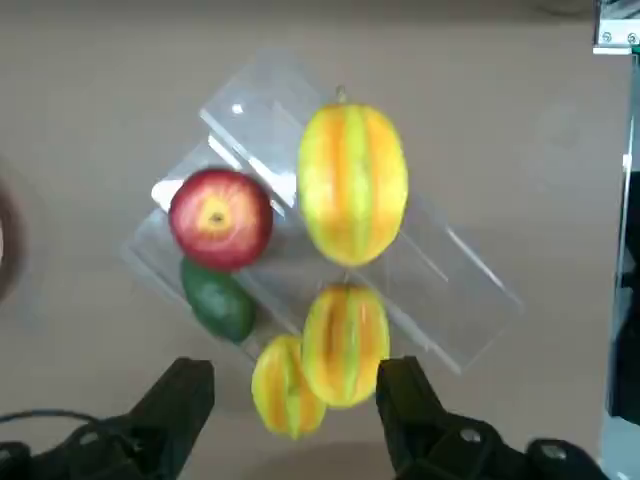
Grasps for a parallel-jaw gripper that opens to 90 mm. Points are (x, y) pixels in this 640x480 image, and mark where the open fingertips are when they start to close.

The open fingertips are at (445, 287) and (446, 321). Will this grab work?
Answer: No

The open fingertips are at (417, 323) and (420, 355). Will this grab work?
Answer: Yes

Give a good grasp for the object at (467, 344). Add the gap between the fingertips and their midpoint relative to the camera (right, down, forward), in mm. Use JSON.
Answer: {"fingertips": [[443, 372], [445, 329]], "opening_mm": 52, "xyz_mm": [140, 124, 446]}

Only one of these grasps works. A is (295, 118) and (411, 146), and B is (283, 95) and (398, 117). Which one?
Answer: A

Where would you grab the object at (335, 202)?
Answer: [[282, 184], [416, 188]]

